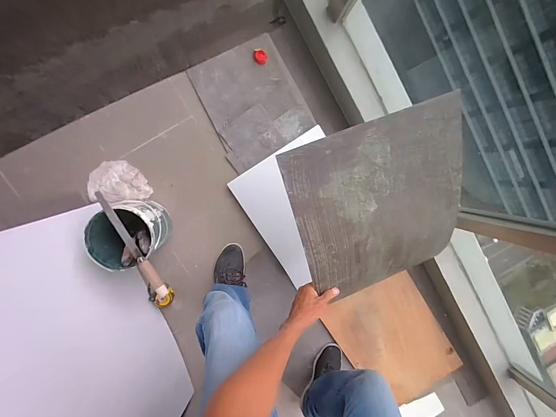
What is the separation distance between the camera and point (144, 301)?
916 mm

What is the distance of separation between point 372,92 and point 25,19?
2.765 ft

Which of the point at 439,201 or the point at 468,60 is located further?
the point at 468,60

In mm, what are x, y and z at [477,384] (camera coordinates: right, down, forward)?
(729, 645, 1047)

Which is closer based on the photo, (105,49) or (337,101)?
(105,49)

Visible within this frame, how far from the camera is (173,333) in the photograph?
37.44 inches

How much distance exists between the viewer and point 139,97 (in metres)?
0.877

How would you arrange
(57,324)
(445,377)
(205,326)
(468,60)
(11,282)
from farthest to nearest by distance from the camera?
(445,377)
(468,60)
(57,324)
(11,282)
(205,326)

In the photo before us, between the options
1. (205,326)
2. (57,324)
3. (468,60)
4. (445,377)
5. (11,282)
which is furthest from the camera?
(445,377)

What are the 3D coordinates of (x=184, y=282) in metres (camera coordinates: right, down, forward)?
(-0.316, 0.250, 0.964)

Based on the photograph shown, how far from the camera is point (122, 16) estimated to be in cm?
69.0

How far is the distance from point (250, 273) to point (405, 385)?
2.389 ft

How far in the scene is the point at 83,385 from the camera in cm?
74.2

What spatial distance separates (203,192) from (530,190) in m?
0.950

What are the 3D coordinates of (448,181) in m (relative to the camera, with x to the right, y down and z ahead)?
(0.340, -0.053, 0.570)

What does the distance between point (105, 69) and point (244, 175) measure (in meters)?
0.479

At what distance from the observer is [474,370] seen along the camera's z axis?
1.027 meters

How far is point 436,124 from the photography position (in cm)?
51.8

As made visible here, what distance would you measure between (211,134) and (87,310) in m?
0.612

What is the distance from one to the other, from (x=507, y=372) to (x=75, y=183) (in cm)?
152.0

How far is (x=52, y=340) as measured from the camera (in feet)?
2.262

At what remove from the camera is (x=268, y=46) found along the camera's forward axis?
88.5 cm

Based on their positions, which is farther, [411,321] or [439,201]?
[411,321]
